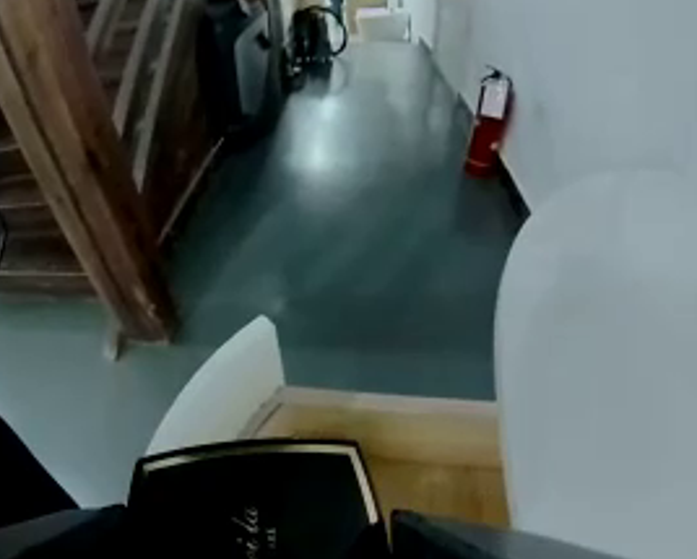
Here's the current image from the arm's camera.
From where this photo was taken, how far away is the red fire extinguisher at pixel column 485, row 120? -> 1.71m
distance from camera to the wooden staircase at pixel column 53, row 37? -> 0.53m
Quick one: depth of the spot at pixel column 495, row 222? -> 1.62m
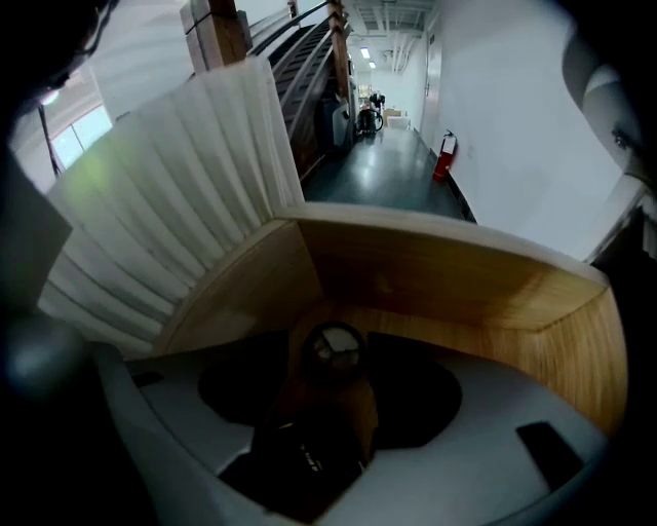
From where this photo was taken, how far away is the open wooden drawer at pixel column 440, row 276? -> 0.08m
distance from camera to the spot at pixel column 443, row 166? -> 1.15m
Quick one: depth of the spot at pixel column 416, row 208? -> 1.07m
